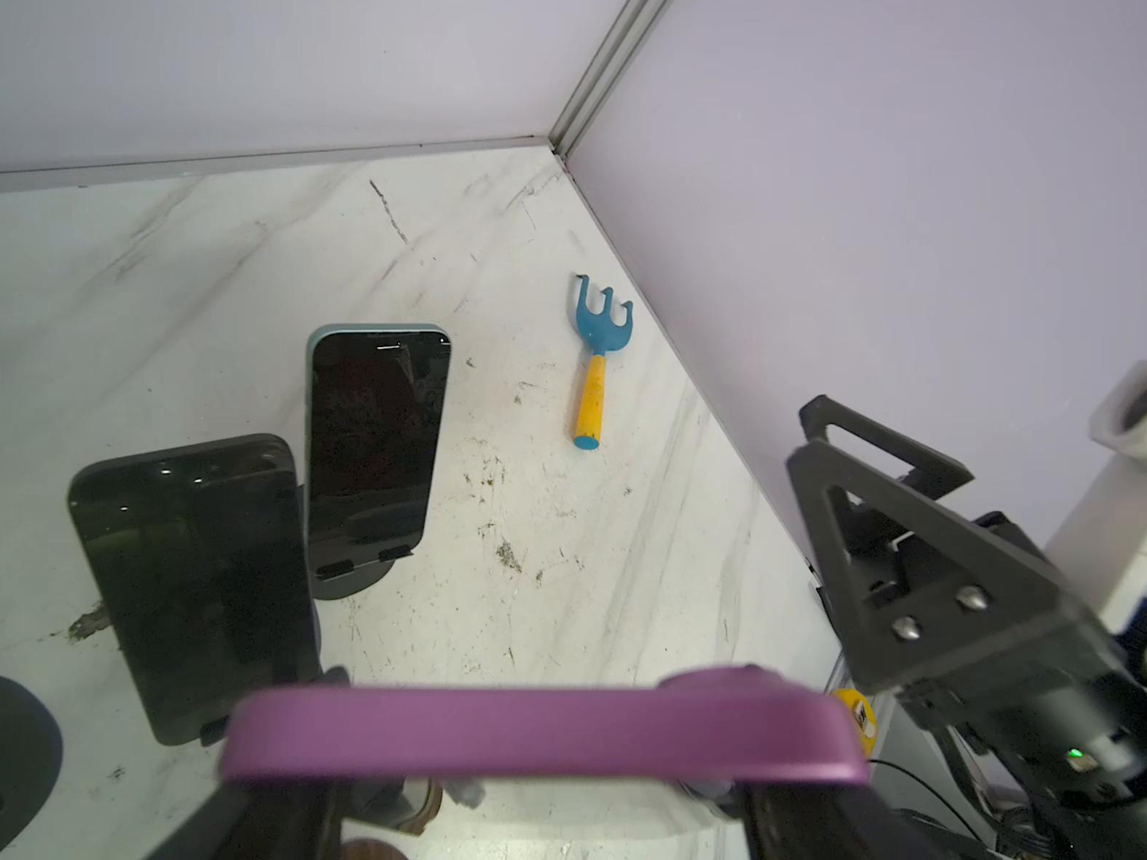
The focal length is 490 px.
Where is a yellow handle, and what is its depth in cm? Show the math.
Position in the image: (589, 414)
Edge pixels: (586, 448), (598, 355)
Size in the image = √((598 − 586)² + (448 − 355)²) = 94 px
True size ≈ 10.2 cm
Depth = focal length × true size ÷ size in the image = 490 × 10.2 ÷ 94 = 53.2 cm
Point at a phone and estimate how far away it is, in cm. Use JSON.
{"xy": [188, 520], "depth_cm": 19.1}
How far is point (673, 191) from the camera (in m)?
0.64
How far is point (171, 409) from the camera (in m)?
0.33
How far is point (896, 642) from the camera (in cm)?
16.4
